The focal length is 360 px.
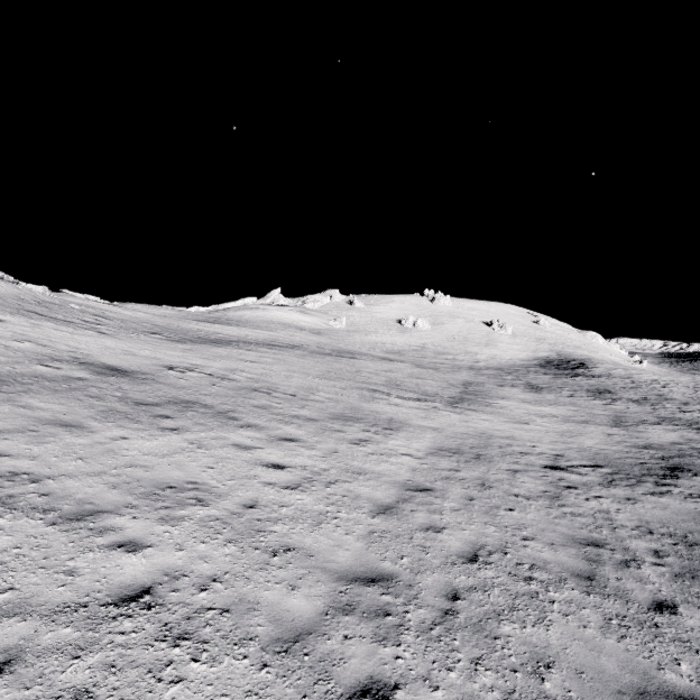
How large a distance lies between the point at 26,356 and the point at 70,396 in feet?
16.0

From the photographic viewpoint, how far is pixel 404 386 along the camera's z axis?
25.8 meters

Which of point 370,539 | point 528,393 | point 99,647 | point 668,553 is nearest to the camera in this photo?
point 99,647

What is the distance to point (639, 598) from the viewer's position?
6.60 m

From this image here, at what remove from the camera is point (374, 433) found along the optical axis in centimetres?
1388

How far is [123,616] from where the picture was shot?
14.8ft

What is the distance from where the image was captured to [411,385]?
26.9m

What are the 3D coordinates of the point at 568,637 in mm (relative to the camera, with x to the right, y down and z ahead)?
(3282, 4335, 5415)

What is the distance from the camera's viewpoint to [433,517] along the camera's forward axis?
8458 mm

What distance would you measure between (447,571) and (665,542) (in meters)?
6.49

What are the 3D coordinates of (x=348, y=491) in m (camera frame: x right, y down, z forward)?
(-0.04, 3.55, 8.96)

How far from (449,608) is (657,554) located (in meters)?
6.13

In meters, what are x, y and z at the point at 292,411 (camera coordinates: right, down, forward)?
(-2.31, 2.47, 14.38)

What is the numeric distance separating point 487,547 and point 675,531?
6118 millimetres

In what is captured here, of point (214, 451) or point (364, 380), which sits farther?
point (364, 380)

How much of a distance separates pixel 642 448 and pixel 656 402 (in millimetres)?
20676

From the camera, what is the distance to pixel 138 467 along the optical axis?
798cm

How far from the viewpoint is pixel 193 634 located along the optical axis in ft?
14.6

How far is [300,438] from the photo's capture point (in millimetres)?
11773

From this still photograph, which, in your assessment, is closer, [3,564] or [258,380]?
[3,564]

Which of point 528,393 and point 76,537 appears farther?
point 528,393

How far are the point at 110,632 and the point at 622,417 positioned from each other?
3075 cm

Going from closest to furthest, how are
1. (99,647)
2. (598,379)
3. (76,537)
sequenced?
1. (99,647)
2. (76,537)
3. (598,379)
